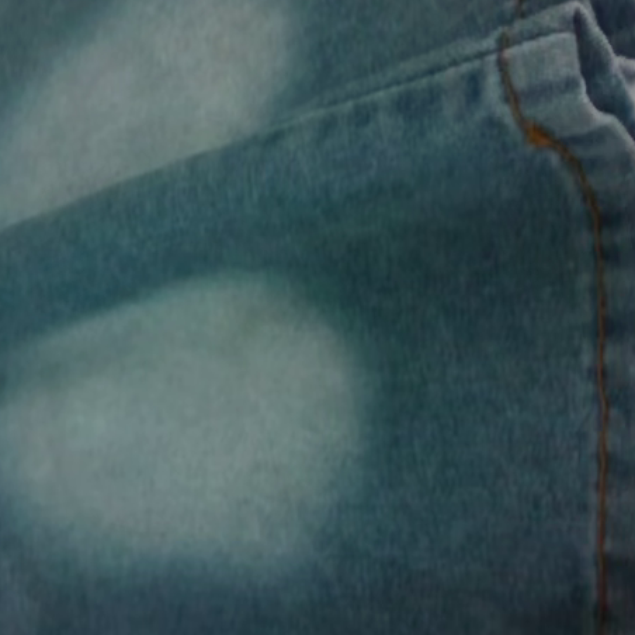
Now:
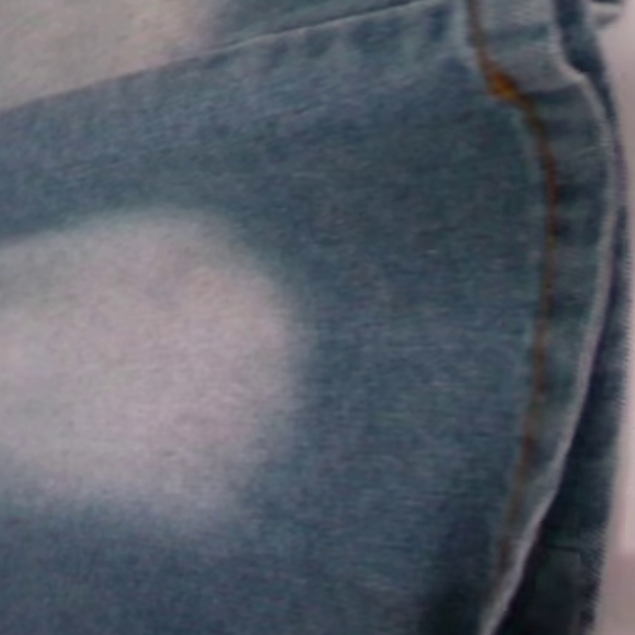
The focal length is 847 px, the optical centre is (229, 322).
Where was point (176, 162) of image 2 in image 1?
[240, 229]
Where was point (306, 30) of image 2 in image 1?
[353, 103]
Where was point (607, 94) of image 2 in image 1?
out of view
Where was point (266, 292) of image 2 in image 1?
[330, 343]
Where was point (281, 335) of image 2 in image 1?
[348, 381]
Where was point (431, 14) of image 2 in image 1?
[467, 79]
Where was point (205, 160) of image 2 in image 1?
[267, 225]
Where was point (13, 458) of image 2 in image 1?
[100, 519]
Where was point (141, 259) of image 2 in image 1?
[211, 321]
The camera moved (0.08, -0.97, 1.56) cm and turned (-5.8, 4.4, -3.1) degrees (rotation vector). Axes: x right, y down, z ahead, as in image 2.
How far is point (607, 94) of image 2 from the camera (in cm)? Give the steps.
In image 1: out of view, so can't triangulate
Estimated depth ≈ 17.1 cm
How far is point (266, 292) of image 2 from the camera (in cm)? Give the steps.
In image 1: (330, 343)
Lens distortion: small
Without the rotation = (330, 343) rotated by (5.8, -4.4, 3.1) degrees = (266, 261)
Disparity in y = 261 - 292 = -31 px
Pixels from centre = 261 - 322 = -61 px
Depth = (focal length * move down - pixels from centre * move ahead) / disparity = (847 * (-0.97) - (-61) * 1.56) / (-31) = (-821.59 - (-95.16)) / (-31) = -726.43 / (-31) = 23.4 cm
